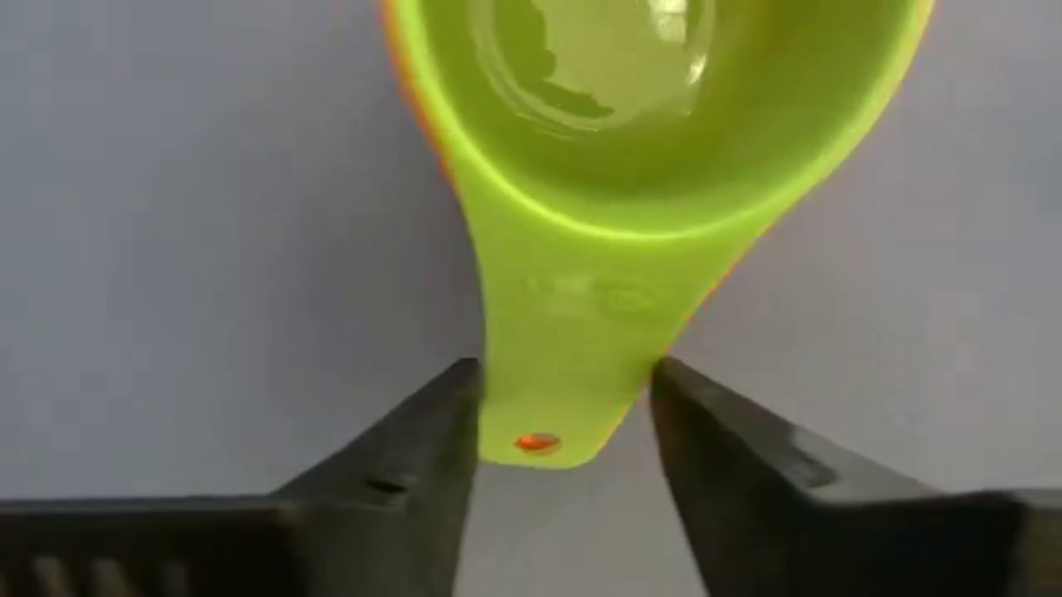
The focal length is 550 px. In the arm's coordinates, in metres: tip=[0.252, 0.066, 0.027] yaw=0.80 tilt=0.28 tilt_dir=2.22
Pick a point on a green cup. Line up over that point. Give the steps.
Green cup: at (639, 100)
Spot straight below the gripper: (579, 391)
Offset right in the picture ≈ 0.011 m
Offset up in the picture ≈ 0.056 m
Picture right, in the arm's axes = (cos(yaw), sin(yaw)) = (cos(0.80), sin(0.80)) = (0.697, 0.717)
Picture up, in the arm's axes = (-sin(yaw), cos(yaw)) = (-0.717, 0.697)
Move = offset right · picture right + offset up · picture up = 0.011 · (0.697, 0.717) + 0.056 · (-0.717, 0.697) = (-0.032, 0.047) m
Target = tip + move = (0.252, 0.066) + (-0.032, 0.047) = (0.220, 0.113) m
Distance to move = √((-0.032)² + 0.047²) = 0.057 m
Already lined up (within 0.02 m)? 0.057 ≥ 0.02, so no
